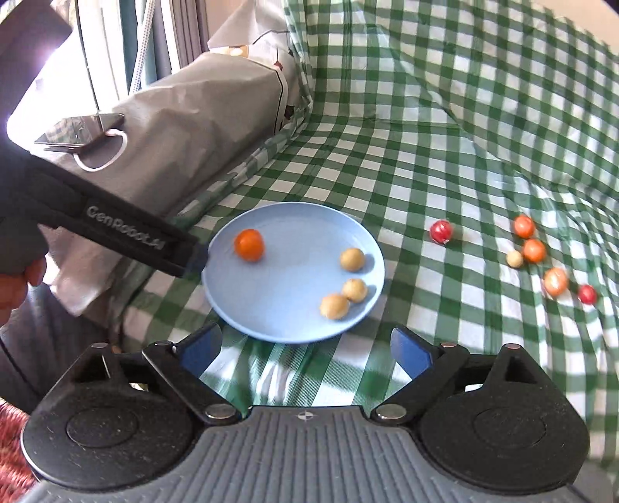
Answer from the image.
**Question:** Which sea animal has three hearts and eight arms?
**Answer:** An octopus has three hearts and eight arms.

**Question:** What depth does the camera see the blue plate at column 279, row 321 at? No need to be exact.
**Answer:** approximately 280 mm

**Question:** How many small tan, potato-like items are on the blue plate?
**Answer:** There are three tan items on the plate.

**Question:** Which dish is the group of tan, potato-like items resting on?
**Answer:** They are resting on the round blue plate.

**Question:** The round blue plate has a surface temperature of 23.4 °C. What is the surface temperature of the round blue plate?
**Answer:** 23.4 °C

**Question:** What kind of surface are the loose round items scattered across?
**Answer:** A checked cloth

